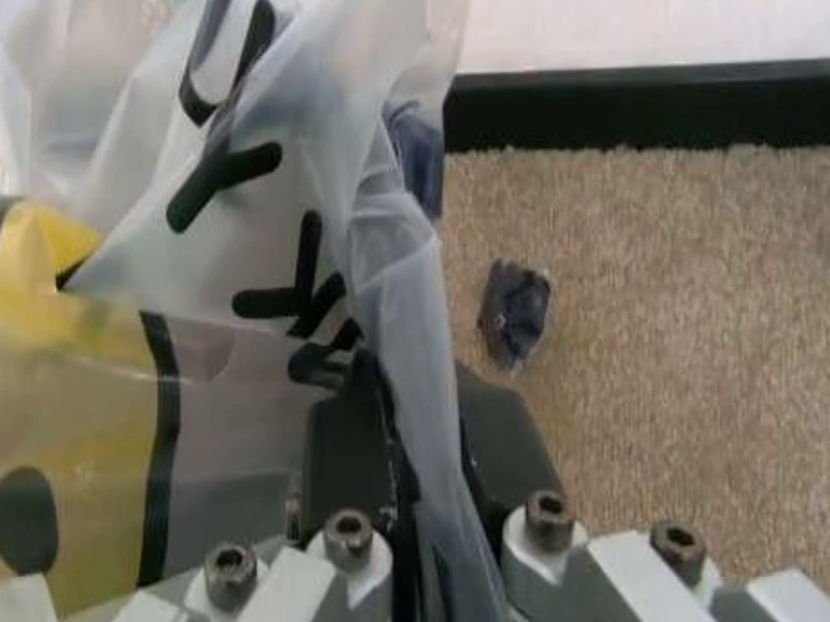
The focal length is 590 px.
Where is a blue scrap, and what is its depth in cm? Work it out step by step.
Position in the image: (510, 313)
Endpoints: (479, 307), (544, 324)
Apparent span = √((544 - 479)² + (324 - 307)²) = 67 px
Physical span ≈ 4.3 cm
Distance from the camera = focal length · physical span / apparent span = 590 · 4.3 / 67 = 37.9 cm
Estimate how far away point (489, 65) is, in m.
0.393
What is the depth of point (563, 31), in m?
0.365
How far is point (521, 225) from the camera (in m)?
0.414
